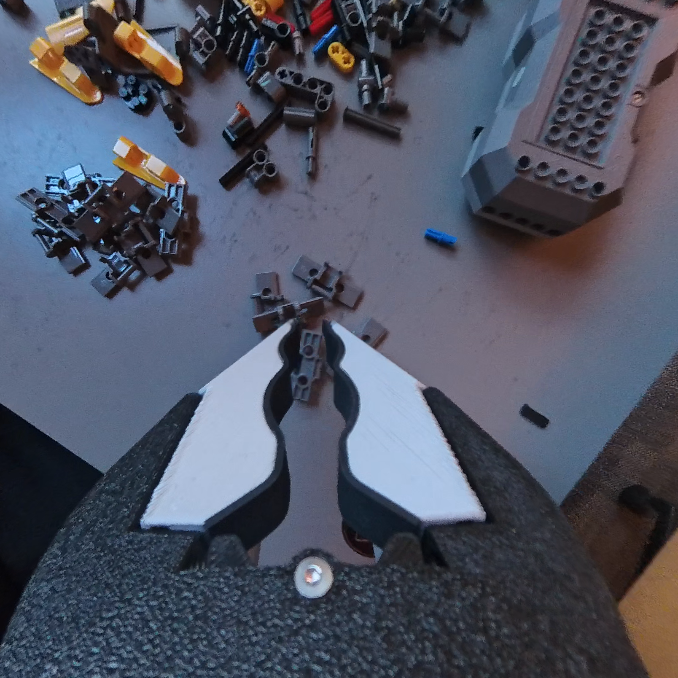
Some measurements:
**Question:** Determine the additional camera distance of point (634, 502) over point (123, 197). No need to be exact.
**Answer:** Roughly 66 cm.

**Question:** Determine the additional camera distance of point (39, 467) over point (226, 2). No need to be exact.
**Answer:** Roughly 8 cm.

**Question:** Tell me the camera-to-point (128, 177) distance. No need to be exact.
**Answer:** Roughly 17 cm.

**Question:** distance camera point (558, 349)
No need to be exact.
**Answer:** Roughly 19 cm.

